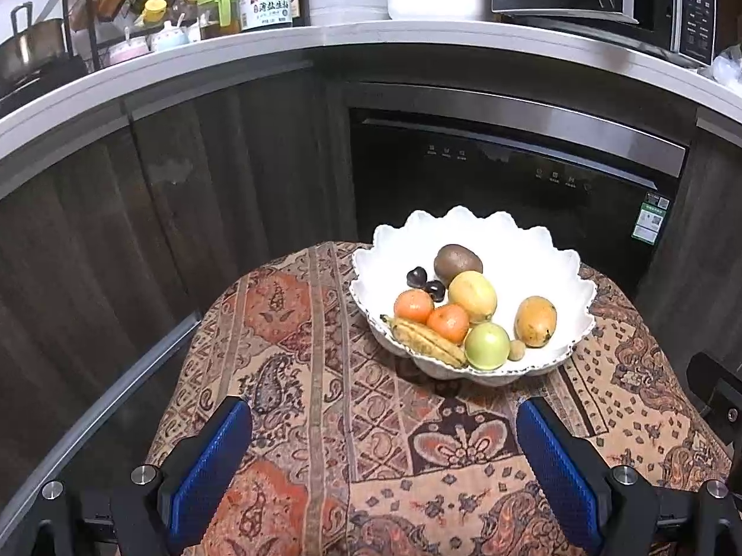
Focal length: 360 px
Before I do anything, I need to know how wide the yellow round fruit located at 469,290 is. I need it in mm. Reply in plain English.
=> A grasp on the yellow round fruit located at 469,290 requires a jaw opening of about 60 mm.
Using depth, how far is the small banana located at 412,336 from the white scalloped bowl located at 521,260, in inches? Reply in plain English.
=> The estimated distance from the white scalloped bowl located at 521,260 to the small banana located at 412,336 is 8.2 in.
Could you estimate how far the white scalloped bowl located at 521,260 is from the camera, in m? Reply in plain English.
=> Along the camera's viewing axis, the white scalloped bowl located at 521,260 is 0.469 m out.
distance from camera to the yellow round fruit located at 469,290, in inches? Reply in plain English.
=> The distance between the lens and the yellow round fruit located at 469,290 is 15.6 in.
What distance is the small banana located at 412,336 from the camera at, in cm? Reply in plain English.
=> The small banana located at 412,336 lies at roughly 36.7 cm from the camera.
